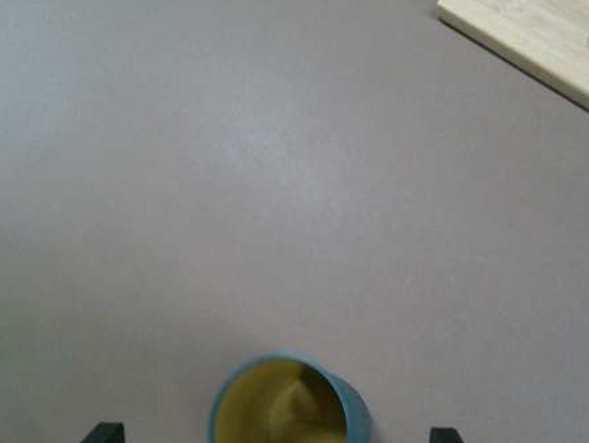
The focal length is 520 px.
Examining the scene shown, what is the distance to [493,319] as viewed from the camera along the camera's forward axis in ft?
1.153

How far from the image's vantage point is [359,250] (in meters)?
0.397

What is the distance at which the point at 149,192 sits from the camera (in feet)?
1.543

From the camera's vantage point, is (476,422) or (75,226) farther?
(75,226)

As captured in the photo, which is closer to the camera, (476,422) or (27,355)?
(476,422)

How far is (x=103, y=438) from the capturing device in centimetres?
13.6

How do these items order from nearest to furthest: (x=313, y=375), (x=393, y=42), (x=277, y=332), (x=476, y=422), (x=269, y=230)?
(x=476, y=422), (x=313, y=375), (x=277, y=332), (x=269, y=230), (x=393, y=42)

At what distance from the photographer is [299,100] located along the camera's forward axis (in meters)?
0.462

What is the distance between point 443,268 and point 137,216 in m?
0.267

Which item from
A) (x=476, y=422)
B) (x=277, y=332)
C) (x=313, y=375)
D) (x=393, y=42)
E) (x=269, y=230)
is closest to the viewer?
(x=476, y=422)

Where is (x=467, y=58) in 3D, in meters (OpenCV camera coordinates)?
(0.143, -0.134, 0.432)

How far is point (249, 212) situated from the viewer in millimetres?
435

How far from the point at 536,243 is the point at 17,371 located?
1.423 feet

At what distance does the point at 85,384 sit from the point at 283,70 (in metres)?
0.320

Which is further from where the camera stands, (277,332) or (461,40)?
(461,40)

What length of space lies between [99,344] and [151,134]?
0.648 feet

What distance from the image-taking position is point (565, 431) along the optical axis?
0.315m

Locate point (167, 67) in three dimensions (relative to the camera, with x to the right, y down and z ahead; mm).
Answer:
(-124, -149, 519)

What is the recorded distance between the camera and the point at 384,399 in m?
0.352

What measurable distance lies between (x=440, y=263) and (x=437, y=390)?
0.299 ft

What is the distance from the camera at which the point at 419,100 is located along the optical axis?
430mm

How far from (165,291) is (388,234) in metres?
0.189

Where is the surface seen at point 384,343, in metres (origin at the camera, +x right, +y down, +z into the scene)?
(0.065, 0.088, 0.366)
